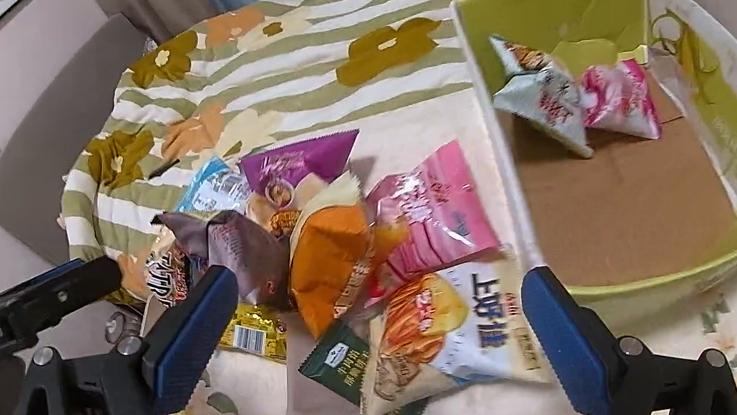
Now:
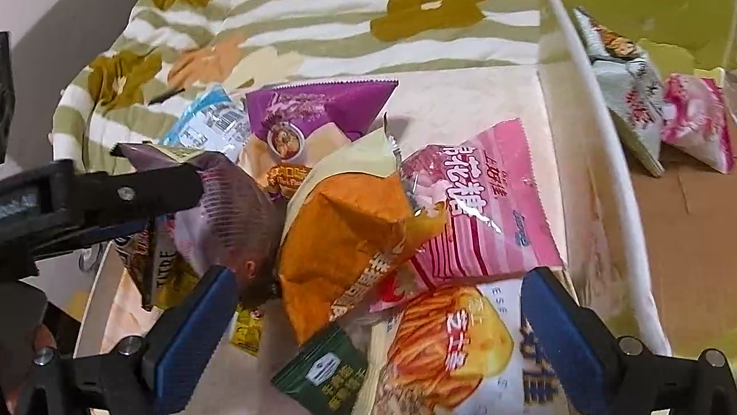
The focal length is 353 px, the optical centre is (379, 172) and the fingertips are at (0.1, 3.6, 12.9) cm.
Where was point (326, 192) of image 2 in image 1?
[313, 223]
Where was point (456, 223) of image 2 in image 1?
[413, 229]
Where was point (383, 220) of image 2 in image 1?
[351, 234]
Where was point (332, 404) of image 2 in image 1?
[347, 381]
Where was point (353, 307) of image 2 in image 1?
[351, 306]
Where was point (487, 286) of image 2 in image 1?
[444, 271]
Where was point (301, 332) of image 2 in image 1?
[315, 329]
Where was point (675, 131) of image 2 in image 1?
[595, 116]
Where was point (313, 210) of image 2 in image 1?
[307, 238]
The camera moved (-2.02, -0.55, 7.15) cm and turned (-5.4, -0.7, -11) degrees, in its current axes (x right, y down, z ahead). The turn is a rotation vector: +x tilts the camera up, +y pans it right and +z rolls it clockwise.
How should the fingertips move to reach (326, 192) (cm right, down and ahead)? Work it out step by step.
Same point in image 1: (313, 223)
Lens distortion: small
Without the rotation = (313, 223) rotated by (5.4, 0.7, 11) degrees = (313, 177)
Disparity in y = 177 - 192 = -15 px
Pixels from centre = 177 - 172 = 5 px
Depth = (focal length × move down - pixels from centre × move ahead) / disparity = (353 × (-0.55) - 5 × 7.15) / (-15) = (-194.15 - 35.75) / (-15) = -229.9 / (-15) = 15.3 cm
Right of the camera = (x - centre x) × depth / focal length = (326 - 379) × 15.3 / 353 = -2.3 cm
Down from the camera = (y - centre y) × depth / focal length = (192 - 172) × 15.3 / 353 = 0.9 cm
Offset = (right, down, depth) - fingertips = (-2.3, 0.9, 15.3) - (0.1, 3.6, 12.9) = (-2.4, -2.7, 2.4) cm
If I closed now, would that point be between the fingertips? no
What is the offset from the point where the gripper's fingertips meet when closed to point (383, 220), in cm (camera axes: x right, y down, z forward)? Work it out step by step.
Same point in image 1: (351, 234)
Lens distortion: small
Without the rotation = (351, 234) rotated by (5.4, 0.7, 11) degrees = (348, 194)
Disparity in x = 348 - 383 = -35 px
Pixels from centre = 348 - 379 = -31 px
Depth = (focal length × move right - pixels from centre × move ahead) / disparity = (353 × (-2.02) - (-31) × 7.15) / (-35) = (-713.06 - (-221.65)) / (-35) = -491.41 / (-35) = 14.0 cm
Right of the camera = (x - centre x) × depth / focal length = (383 - 379) × 14.0 / 353 = 0.2 cm
Down from the camera = (y - centre y) × depth / focal length = (220 - 172) × 14.0 / 353 = 1.9 cm
Offset = (right, down, depth) - fingertips = (0.2, 1.9, 14.0) - (0.1, 3.6, 12.9) = (0.1, -1.7, 1.1) cm
If I closed now, would that point be between the fingertips? maybe
